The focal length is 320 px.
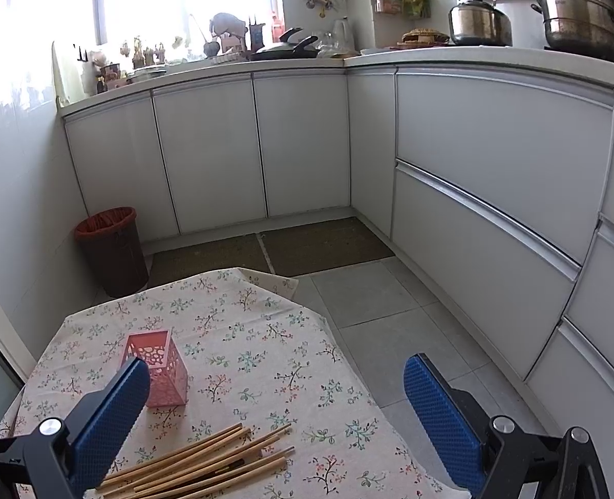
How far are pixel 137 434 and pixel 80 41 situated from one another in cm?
175.2

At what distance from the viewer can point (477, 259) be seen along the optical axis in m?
0.742

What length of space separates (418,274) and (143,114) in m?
1.222

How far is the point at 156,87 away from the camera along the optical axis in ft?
3.324

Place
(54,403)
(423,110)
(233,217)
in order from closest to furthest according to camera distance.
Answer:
(54,403), (423,110), (233,217)

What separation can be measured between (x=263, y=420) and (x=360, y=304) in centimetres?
66.5

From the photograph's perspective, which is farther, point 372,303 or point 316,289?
point 316,289

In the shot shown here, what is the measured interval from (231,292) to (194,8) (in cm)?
173.8

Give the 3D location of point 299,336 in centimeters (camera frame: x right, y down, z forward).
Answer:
(-1.2, 15.3, 54.6)

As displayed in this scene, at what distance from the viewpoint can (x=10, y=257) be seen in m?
0.566

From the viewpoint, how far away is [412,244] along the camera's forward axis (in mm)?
1056

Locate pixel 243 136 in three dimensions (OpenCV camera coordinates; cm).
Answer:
(-25.2, -46.9, 122.0)

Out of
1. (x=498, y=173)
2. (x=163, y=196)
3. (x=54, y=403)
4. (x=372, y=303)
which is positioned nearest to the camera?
(x=54, y=403)

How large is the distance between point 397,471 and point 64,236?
122.3 cm

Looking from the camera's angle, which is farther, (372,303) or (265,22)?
(265,22)

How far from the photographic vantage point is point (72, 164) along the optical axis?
102.5 cm

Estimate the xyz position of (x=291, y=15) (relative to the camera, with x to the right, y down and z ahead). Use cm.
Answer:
(-5.1, -136.5, 146.0)

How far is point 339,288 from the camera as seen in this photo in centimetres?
109.8

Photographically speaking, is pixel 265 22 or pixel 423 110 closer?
pixel 423 110

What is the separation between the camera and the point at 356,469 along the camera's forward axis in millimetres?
326

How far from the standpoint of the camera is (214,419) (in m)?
0.394

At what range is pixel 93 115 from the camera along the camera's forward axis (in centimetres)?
97.1

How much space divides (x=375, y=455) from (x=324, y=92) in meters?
1.285
